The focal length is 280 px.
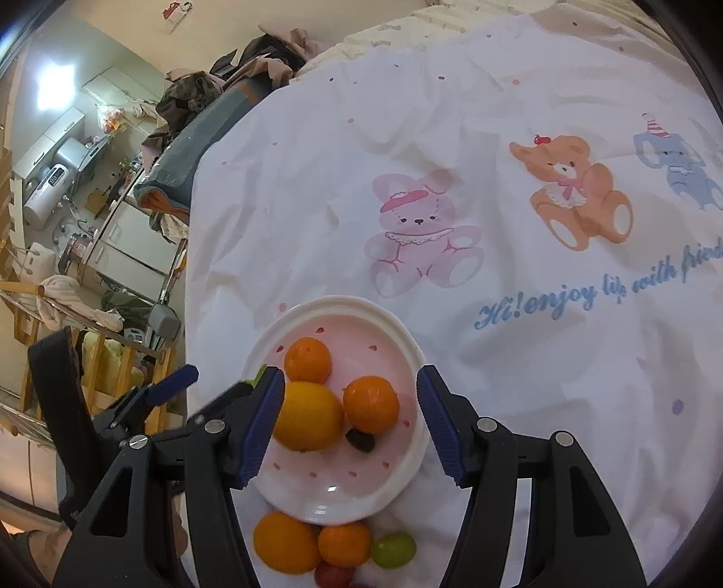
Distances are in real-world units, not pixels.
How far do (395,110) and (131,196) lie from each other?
264.6 centimetres

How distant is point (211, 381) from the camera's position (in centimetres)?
29.5

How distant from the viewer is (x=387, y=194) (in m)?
0.29

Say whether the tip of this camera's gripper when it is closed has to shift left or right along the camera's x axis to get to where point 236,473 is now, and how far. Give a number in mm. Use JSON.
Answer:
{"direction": "left", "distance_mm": 32}

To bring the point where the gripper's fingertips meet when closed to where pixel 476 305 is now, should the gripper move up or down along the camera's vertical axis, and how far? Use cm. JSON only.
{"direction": "up", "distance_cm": 3.3}

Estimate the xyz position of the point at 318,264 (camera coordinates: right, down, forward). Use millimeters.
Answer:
(-34, -39, 296)

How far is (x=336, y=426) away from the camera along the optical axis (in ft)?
0.61

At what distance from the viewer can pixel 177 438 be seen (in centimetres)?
7.0

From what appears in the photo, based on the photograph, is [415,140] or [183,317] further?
[183,317]

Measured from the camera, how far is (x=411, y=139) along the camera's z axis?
0.975ft

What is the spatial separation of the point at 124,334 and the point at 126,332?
0.073 feet

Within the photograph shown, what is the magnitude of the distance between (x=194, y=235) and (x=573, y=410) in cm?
50.9

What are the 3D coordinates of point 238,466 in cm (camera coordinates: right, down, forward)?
(-3.1, 4.5, 6.2)

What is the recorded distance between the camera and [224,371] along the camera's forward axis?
0.30 m

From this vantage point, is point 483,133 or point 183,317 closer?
point 483,133

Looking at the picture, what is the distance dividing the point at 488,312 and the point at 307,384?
5.67 inches

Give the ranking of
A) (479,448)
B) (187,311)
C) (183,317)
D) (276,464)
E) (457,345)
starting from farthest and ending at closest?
1. (183,317)
2. (187,311)
3. (276,464)
4. (457,345)
5. (479,448)

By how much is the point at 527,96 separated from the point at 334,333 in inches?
14.40

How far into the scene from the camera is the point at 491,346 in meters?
0.17

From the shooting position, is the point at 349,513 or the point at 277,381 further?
the point at 349,513

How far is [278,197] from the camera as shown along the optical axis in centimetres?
38.5

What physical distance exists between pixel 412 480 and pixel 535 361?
0.12 m

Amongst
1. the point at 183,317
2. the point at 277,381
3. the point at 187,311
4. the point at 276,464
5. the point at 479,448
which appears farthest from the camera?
the point at 183,317

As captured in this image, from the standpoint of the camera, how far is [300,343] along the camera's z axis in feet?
0.80

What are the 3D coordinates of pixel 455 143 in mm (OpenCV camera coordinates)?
(115, -174, 256)

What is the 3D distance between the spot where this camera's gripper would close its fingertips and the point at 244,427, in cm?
6.4

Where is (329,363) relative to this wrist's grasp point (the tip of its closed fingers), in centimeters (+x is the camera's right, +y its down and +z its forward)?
(-1.9, 1.7, 10.5)
